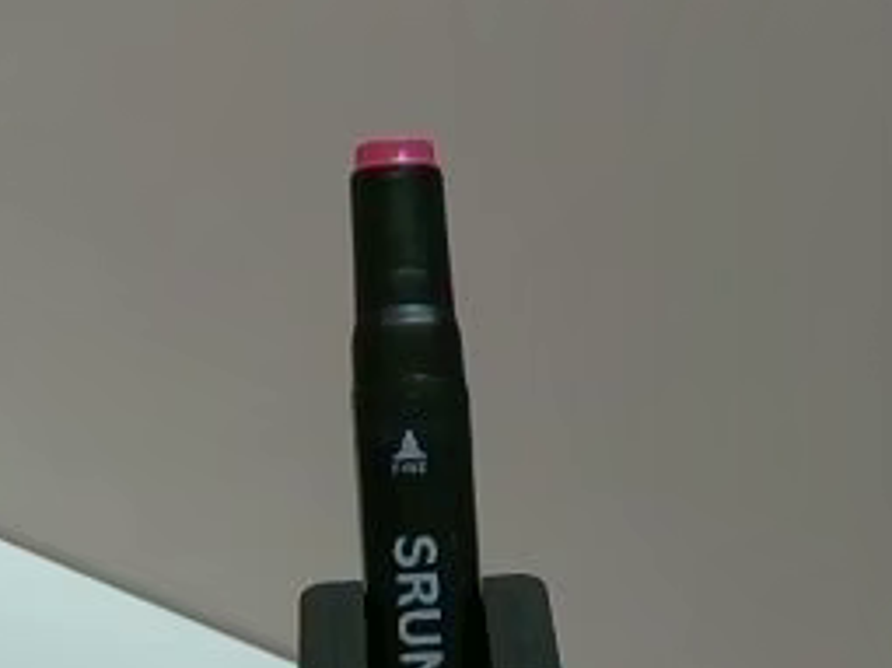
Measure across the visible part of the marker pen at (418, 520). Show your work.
Real size ≈ 1.2 cm
Endpoints: (363, 523), (475, 517)
Size in the image = sqrt((475 - 363)^2 + (523 - 517)^2) = 112 px
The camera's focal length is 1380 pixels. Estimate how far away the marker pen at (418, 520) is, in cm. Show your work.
Distance = focal length * real size / size in the image = 1380 * 1.2 / 112 = 14.8 cm
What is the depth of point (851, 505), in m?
0.371
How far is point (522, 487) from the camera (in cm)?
41.2
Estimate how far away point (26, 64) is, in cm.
44.7
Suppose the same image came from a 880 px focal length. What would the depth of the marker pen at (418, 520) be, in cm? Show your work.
Distance = focal length * real size / size in the image = 880 * 1.2 / 112 = 9.4 cm
